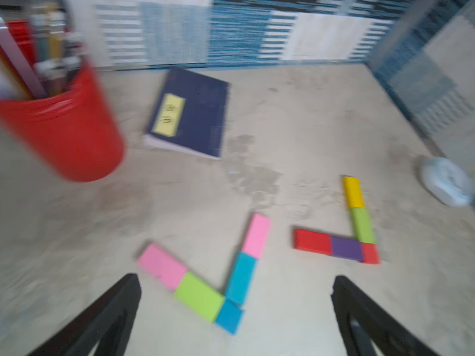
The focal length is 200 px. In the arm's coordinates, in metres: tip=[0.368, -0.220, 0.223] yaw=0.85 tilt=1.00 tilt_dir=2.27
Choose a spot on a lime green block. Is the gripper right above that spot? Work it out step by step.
Lime green block: at (195, 293)
Going straight down, the gripper lands at: (205, 290)
Error right in the image ≈ -0.013 m
Error up in the image ≈ -0.003 m
Image right, in the arm's axes = (cos(yaw), sin(yaw)) = (cos(0.85), sin(0.85)) = (0.660, 0.751)
Image up, in the arm's axes = (-sin(yaw), cos(yaw)) = (-0.751, 0.660)
Move = error right * image right + error up * image up = -0.013 * (0.660, 0.751) + (-0.003) * (-0.751, 0.660) = (-0.006, -0.012) m
Goal = tip + move = (0.368, -0.220) + (-0.006, -0.012) = (0.362, -0.232) m
Distance to move = sqrt((-0.006)^2 + (-0.012)^2) = 0.013 m
Lined up (within 0.02 m)? 0.013 < 0.02, so yes
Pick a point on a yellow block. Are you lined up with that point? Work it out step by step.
Yellow block: at (351, 183)
Going straight down, the gripper lands at: (205, 290)
Error right in the image ≈ 0.281 m
Error up in the image ≈ 0.179 m
Image right, in the arm's axes = (cos(yaw), sin(yaw)) = (cos(0.85), sin(0.85)) = (0.660, 0.751)
Image up, in the arm's axes = (-sin(yaw), cos(yaw)) = (-0.751, 0.660)
Move = error right * image right + error up * image up = 0.281 * (0.660, 0.751) + 0.179 * (-0.751, 0.660) = (0.051, 0.329) m
Goal = tip + move = (0.368, -0.220) + (0.051, 0.329) = (0.419, 0.109) m
Distance to move = sqrt(0.051^2 + 0.329^2) = 0.333 m
Lined up (within 0.02 m)? 0.333 >= 0.02, so no
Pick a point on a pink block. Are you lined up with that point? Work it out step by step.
Pink block: at (157, 262)
Going straight down, the gripper lands at: (205, 290)
Error right in the image ≈ -0.065 m
Error up in the image ≈ 0.030 m
Image right, in the arm's axes = (cos(yaw), sin(yaw)) = (cos(0.85), sin(0.85)) = (0.660, 0.751)
Image up, in the arm's axes = (-sin(yaw), cos(yaw)) = (-0.751, 0.660)
Move = error right * image right + error up * image up = -0.065 * (0.660, 0.751) + 0.030 * (-0.751, 0.660) = (-0.065, -0.029) m
Goal = tip + move = (0.368, -0.220) + (-0.065, -0.029) = (0.303, -0.249) m
Distance to move = sqrt((-0.065)^2 + (-0.029)^2) = 0.071 m
Lined up (within 0.02 m)? 0.071 >= 0.02, so no
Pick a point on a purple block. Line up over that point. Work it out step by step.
Purple block: at (347, 249)
Going straight down, the gripper lands at: (205, 290)
Error right in the image ≈ 0.233 m
Error up in the image ≈ 0.058 m
Image right, in the arm's axes = (cos(yaw), sin(yaw)) = (cos(0.85), sin(0.85)) = (0.660, 0.751)
Image up, in the arm's axes = (-sin(yaw), cos(yaw)) = (-0.751, 0.660)
Move = error right * image right + error up * image up = 0.233 * (0.660, 0.751) + 0.058 * (-0.751, 0.660) = (0.110, 0.213) m
Goal = tip + move = (0.368, -0.220) + (0.110, 0.213) = (0.478, -0.007) m
Distance to move = sqrt(0.110^2 + 0.213^2) = 0.240 m
Already lined up (within 0.02 m)? 0.240 >= 0.02, so no
